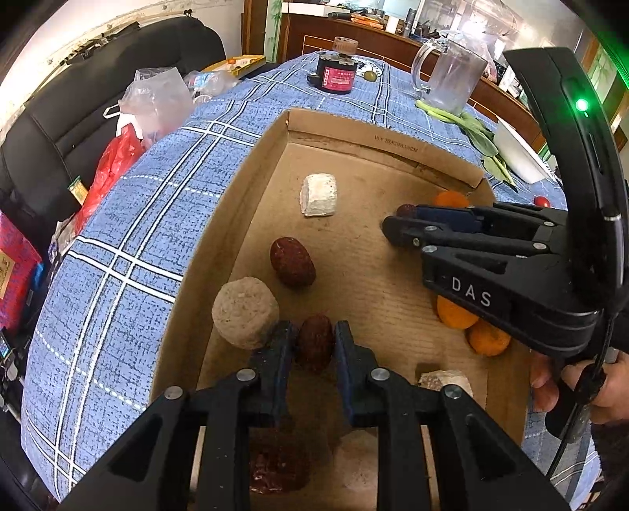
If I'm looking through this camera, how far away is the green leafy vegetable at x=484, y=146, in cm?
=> 28.8 cm
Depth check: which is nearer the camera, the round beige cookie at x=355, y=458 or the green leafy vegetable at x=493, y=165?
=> the round beige cookie
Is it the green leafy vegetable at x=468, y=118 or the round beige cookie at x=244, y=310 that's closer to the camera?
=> the round beige cookie
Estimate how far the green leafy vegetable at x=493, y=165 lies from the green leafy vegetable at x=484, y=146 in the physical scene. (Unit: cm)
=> 4.3 cm
